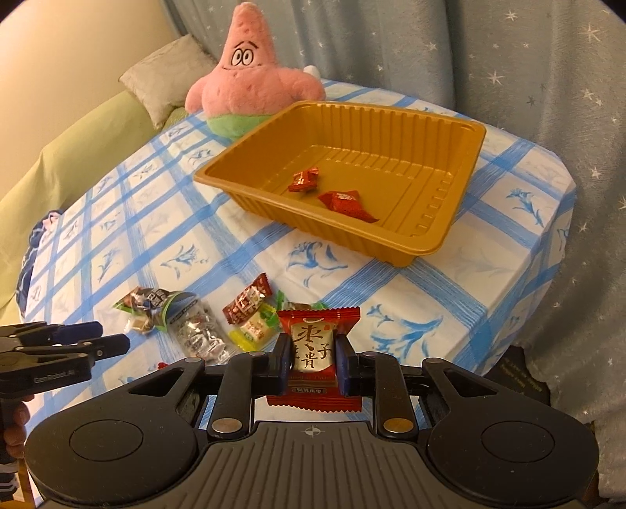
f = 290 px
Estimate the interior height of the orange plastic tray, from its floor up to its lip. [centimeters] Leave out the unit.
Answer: 6.6
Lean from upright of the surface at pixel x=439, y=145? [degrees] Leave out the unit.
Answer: 15
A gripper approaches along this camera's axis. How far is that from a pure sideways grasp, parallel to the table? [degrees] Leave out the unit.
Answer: 48
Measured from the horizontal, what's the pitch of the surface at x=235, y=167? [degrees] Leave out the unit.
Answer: 75
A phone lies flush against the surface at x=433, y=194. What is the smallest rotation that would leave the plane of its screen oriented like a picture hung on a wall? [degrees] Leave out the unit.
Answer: 89
